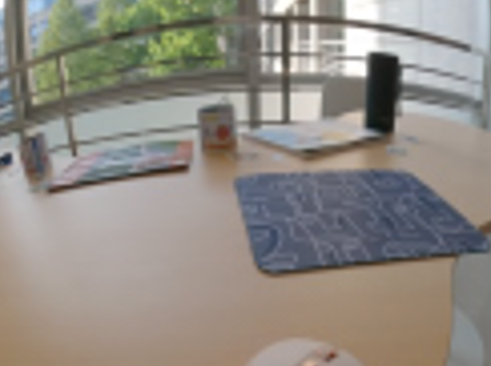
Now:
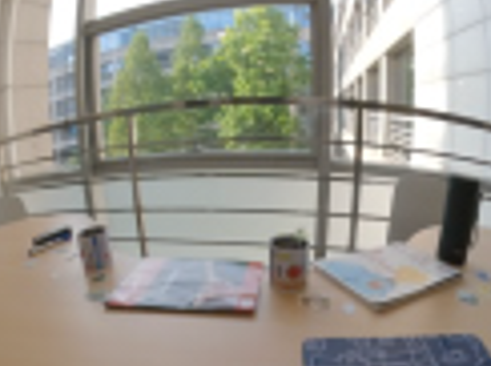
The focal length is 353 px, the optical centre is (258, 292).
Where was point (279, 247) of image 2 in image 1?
[206, 113]
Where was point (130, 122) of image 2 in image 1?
[60, 63]
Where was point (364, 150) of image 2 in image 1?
[292, 61]
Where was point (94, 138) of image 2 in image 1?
[26, 85]
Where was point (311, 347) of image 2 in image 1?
[243, 181]
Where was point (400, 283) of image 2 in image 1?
[327, 139]
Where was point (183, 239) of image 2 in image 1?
hidden
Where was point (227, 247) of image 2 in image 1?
hidden
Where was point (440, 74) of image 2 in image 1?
out of view
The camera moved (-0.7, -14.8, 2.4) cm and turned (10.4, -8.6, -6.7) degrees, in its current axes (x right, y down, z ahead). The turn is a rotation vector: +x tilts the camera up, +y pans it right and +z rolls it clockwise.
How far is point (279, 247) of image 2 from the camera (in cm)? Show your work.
Match in image 1: (206, 113)
Lens distortion: too large to triangulate
Estimated depth ≈ 62.6 cm
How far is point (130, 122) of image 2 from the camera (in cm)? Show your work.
Match in image 1: (60, 63)
Lens distortion: too large to triangulate
Estimated depth ≈ 183.5 cm
